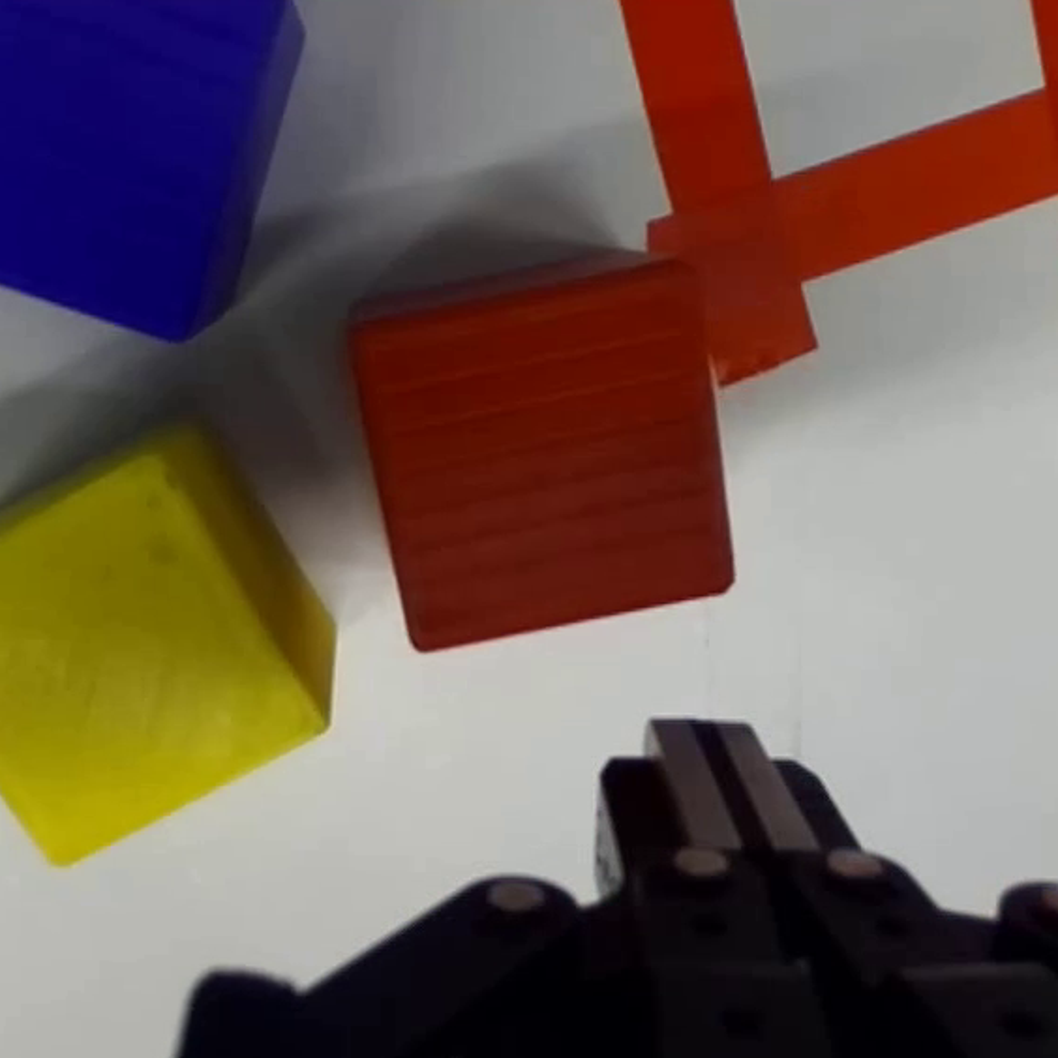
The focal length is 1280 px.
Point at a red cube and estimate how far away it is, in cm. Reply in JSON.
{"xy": [533, 372], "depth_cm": 17.8}
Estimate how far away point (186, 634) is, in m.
0.186
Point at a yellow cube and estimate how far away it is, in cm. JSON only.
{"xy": [107, 634], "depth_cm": 18.5}
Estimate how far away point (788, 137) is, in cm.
21.9
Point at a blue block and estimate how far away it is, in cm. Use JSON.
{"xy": [66, 100], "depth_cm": 16.4}
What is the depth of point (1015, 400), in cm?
23.5
